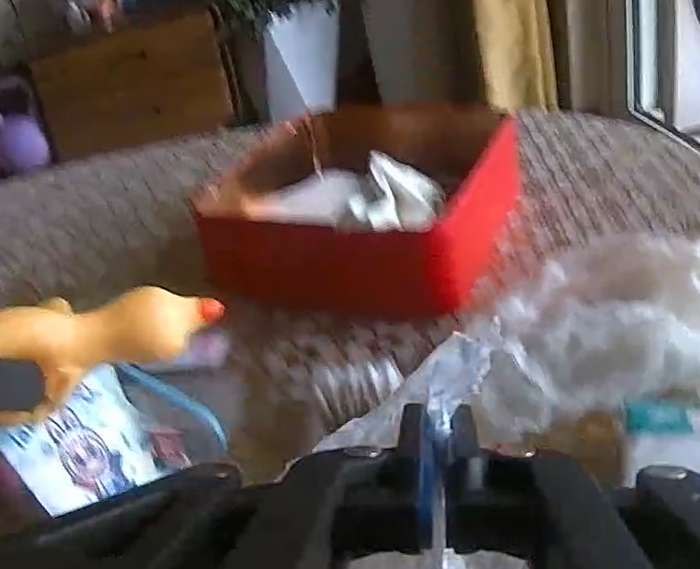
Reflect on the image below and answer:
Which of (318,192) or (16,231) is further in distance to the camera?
(16,231)

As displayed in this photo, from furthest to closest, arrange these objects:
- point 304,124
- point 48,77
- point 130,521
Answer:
1. point 48,77
2. point 304,124
3. point 130,521

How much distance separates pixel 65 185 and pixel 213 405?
0.448 metres

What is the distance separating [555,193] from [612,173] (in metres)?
0.056

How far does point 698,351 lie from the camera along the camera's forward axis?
0.299 meters

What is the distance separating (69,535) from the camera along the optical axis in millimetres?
74

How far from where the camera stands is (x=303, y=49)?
174.2 centimetres

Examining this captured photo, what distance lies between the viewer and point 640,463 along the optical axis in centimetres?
26.0

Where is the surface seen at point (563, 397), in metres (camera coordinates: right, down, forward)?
(0.098, 0.053, 0.310)

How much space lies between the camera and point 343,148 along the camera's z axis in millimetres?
576

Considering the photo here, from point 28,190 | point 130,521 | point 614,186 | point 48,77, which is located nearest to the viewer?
point 130,521

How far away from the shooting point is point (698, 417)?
272 millimetres

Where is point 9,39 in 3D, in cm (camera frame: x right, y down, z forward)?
(-104.0, -70.9, 181.3)

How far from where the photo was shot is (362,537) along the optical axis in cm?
9.1

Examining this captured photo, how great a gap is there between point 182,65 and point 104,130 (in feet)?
0.879

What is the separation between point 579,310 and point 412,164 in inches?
9.43

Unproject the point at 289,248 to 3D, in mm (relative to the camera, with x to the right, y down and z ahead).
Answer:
(-36, -22, 420)

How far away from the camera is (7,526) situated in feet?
1.060

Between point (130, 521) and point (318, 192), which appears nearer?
point (130, 521)

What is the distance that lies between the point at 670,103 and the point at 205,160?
1.375m

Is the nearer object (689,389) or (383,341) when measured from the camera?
(689,389)

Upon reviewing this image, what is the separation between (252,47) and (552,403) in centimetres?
157.8

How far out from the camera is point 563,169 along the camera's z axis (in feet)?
1.754
